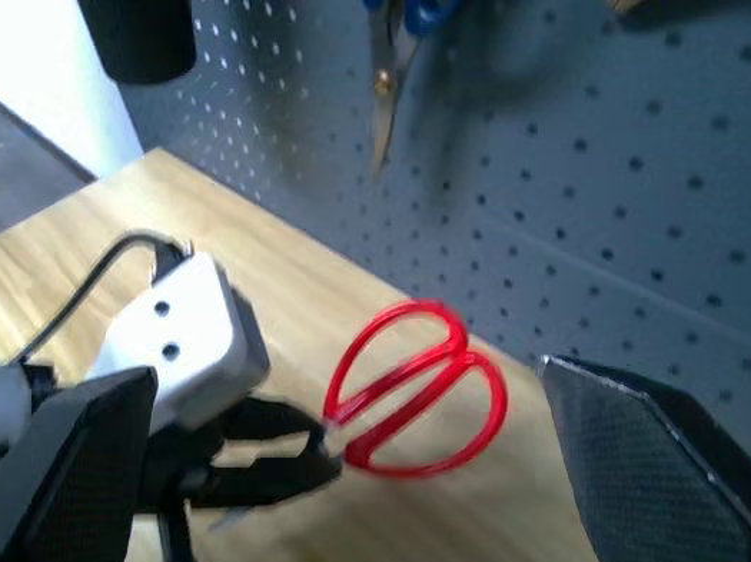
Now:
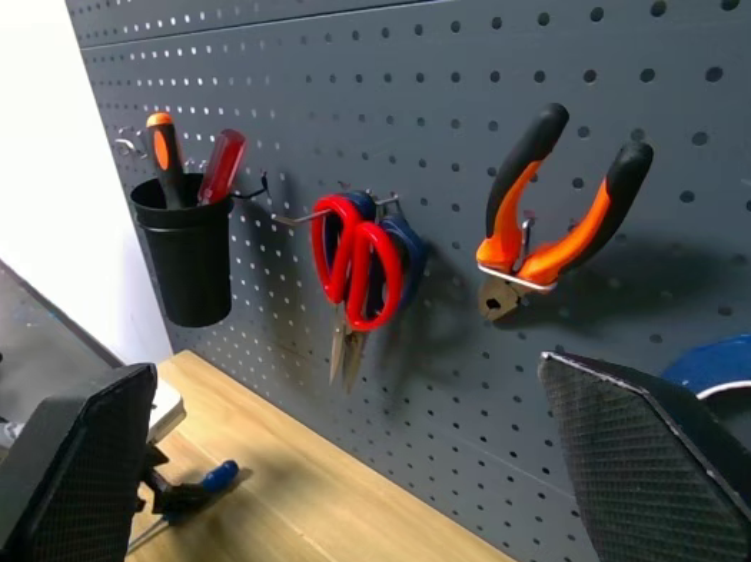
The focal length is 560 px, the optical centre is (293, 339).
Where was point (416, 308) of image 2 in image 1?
[480, 17]
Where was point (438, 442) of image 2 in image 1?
[488, 243]
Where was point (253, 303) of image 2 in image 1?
[232, 63]
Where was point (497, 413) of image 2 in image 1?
[589, 191]
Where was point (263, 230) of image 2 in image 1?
out of view
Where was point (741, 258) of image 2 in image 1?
out of view
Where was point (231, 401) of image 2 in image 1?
[211, 204]
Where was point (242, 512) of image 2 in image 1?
hidden
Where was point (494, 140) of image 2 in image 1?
out of view
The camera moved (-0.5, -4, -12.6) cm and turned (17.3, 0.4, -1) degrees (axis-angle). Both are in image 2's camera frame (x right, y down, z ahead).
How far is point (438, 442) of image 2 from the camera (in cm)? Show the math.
In image 1: (488, 243)
Lens distortion: small
Without the rotation = (488, 243) rotated by (-17.3, -0.4, 1) degrees = (483, 417)
Shift in x = 483 − 438 = 45 px
Pixels from centre = 483 − 293 = 190 px
Depth = (focal length × move right − pixels from centre × move ahead) ÷ shift = (560 × (-0.5) − 190 × (-12.6)) ÷ 45 = (-280 − (-2394)) ÷ 45 = 2114 ÷ 45 = 47.0 cm
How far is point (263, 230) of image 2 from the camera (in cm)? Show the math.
In image 1: out of view, so can't triangulate
Depth ≈ 50.7 cm
